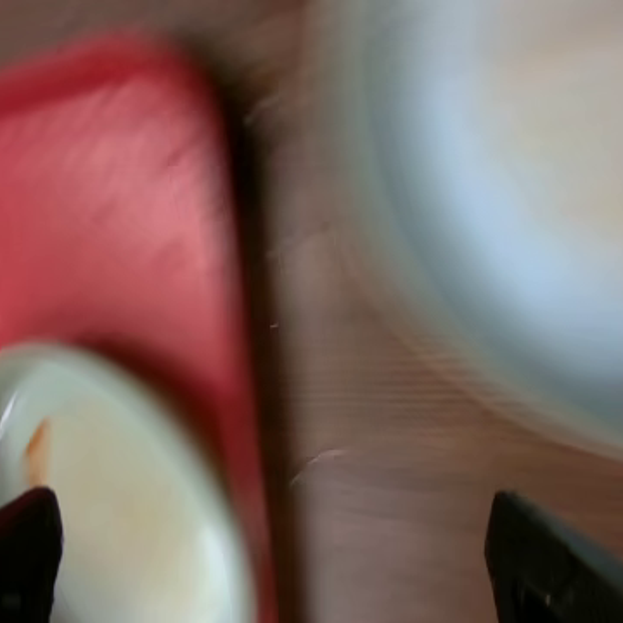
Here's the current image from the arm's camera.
How far in front of the tool tip does the smeared plate at pixel <97, 485> sit along the gripper's axis, ignoring sideways offset (cm)? No need to be exact.
13
How far off is the side plate at pixel <590, 208> from the hand's fingertips (cm)? No need to be exact.
11
How far to the side of the end effector does the smeared plate at pixel <97, 485> lie (cm)? No need to be exact.
8 to the left
